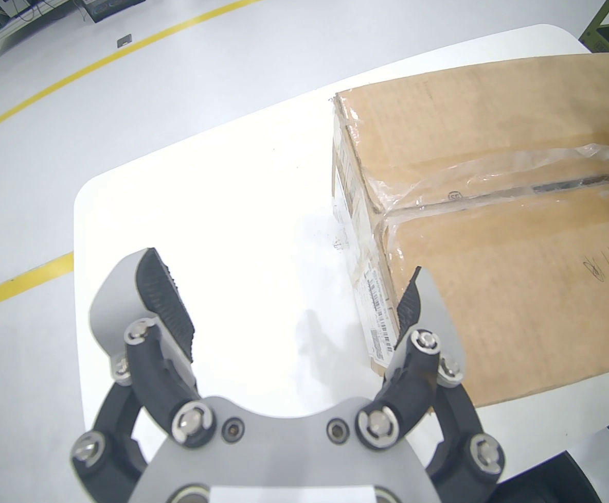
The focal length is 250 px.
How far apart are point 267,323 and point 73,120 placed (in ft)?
6.613

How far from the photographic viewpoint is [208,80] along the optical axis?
4.555ft

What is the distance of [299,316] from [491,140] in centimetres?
25.9

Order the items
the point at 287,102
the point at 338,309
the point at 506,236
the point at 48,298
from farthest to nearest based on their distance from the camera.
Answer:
the point at 48,298, the point at 287,102, the point at 338,309, the point at 506,236

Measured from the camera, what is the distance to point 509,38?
17.26 inches

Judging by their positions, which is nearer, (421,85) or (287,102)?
(421,85)

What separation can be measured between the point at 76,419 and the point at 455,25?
2.726 m

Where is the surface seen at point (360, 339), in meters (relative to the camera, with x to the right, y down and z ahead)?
(0.069, 0.108, 0.303)

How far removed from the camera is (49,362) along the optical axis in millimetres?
913

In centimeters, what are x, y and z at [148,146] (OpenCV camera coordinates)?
(-84.9, -57.1, 126.8)

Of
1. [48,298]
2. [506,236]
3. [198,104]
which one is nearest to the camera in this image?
[506,236]

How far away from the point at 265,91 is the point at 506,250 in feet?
4.884

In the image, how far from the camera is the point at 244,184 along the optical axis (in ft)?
1.288

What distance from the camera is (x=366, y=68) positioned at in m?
1.324

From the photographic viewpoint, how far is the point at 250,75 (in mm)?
1374

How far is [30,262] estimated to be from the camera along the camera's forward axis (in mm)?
1099

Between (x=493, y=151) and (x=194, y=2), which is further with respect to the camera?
(x=194, y=2)

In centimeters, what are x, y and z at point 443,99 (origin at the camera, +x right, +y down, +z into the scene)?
(11.6, -12.6, 20.7)

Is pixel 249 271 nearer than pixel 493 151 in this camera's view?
No

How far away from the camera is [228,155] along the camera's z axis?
1.357 ft

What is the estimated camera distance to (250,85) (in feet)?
4.425

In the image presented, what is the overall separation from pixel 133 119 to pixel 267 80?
81.3 centimetres

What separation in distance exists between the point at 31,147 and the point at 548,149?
92.68 inches
